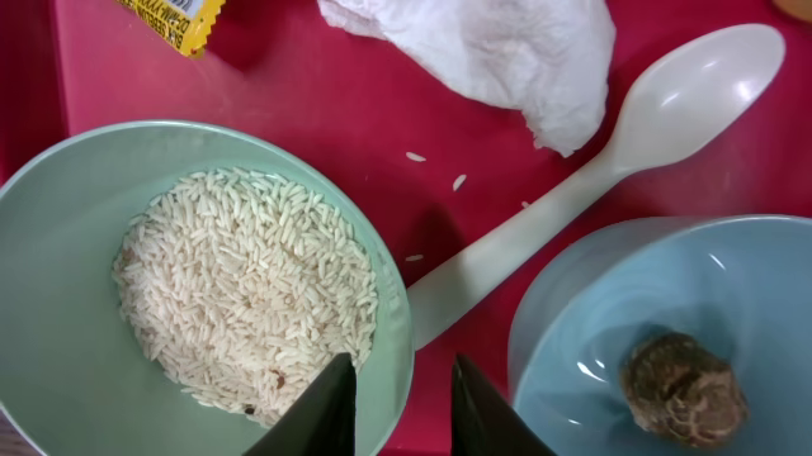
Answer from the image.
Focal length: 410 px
**To push the pale green bowl at column 91, row 400 off the farther of the photo's left and right edges, which side of it do I poke, left or right?**
left

**Which side of the image centre has room free of the white spoon at column 706, row 81, left or right?**
left

**Once the picture is given a quarter turn to the left, is the yellow wrapper at column 173, row 23 positioned lower or higher than the white spoon at column 706, row 81?**
lower

